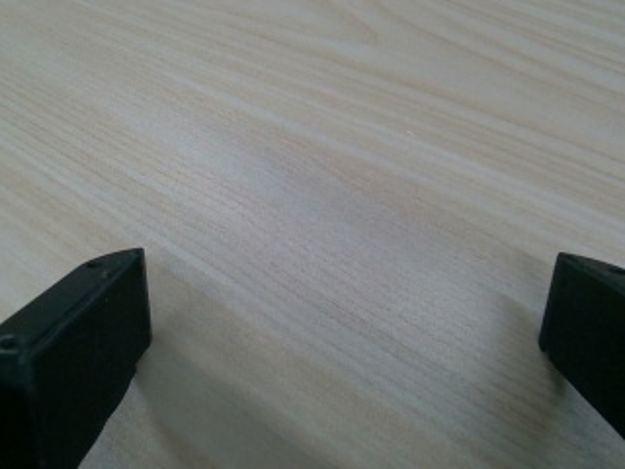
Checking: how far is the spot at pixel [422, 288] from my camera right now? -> Roughly 10.6 cm from the viewpoint.
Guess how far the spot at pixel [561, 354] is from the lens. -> Approximately 9.1 cm.
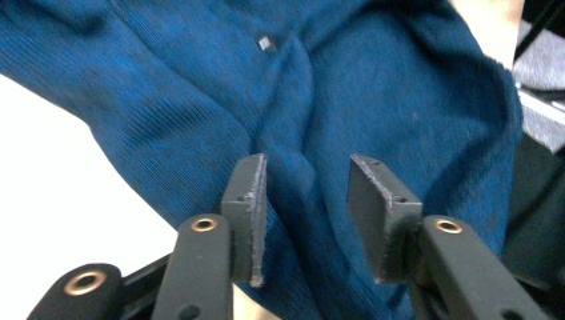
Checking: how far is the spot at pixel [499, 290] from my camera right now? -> Roughly 5.0 cm from the viewpoint.
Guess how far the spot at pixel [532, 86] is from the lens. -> Approximately 122.6 cm.
